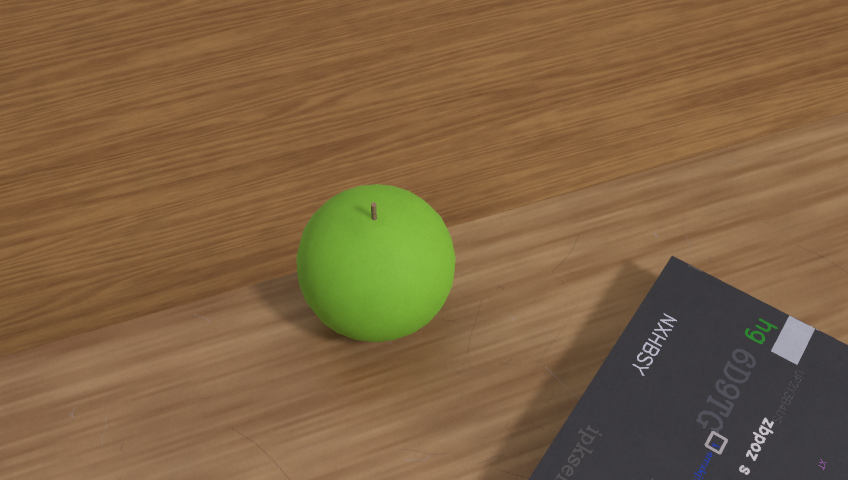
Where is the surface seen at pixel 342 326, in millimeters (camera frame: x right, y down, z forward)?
(-39, 41, 434)

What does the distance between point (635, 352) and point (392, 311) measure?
118 mm

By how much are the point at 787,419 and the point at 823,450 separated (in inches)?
0.77

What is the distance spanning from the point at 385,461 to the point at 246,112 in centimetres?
149.8

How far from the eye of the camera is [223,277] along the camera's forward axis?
1603 mm

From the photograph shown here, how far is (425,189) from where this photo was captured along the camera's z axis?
1730 mm

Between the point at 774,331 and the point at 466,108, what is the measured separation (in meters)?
1.452

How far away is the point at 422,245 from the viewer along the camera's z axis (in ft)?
1.394

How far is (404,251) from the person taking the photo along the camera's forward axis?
420mm

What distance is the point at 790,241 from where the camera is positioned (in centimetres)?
51.2

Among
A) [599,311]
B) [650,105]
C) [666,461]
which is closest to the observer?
[666,461]

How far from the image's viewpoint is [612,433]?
16.19 inches

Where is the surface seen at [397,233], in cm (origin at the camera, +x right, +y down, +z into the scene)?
(-1.2, -0.3, 42.2)

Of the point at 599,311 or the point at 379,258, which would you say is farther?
the point at 599,311

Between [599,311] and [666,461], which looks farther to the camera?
[599,311]

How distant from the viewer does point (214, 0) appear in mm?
2050

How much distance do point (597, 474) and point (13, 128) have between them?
5.565ft

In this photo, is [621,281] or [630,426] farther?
[621,281]

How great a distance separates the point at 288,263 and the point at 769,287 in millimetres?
1208

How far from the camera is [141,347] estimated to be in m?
0.465

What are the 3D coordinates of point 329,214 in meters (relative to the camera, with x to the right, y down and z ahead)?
(-0.045, -0.012, 0.433)

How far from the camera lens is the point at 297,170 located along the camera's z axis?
5.753ft

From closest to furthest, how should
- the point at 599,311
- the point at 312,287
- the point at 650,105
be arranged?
the point at 312,287 → the point at 599,311 → the point at 650,105
